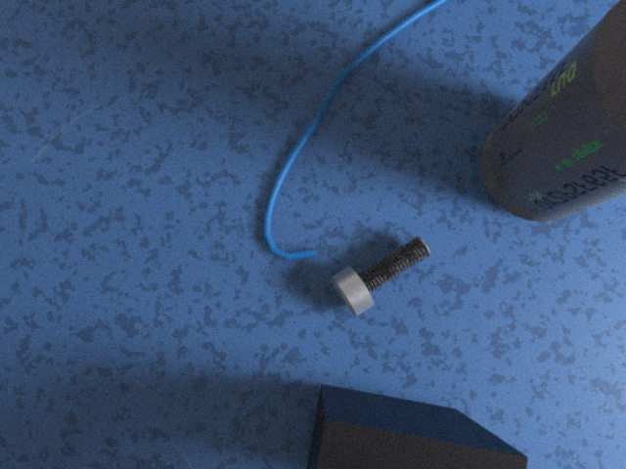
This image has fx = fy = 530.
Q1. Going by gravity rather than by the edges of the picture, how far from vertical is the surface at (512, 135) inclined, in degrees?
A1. 0

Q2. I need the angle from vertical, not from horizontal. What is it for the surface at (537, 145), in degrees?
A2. 0

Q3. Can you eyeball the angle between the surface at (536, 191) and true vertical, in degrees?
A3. 0

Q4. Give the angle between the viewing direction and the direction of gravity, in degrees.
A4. 8

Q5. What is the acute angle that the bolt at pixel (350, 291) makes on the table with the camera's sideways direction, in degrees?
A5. 32

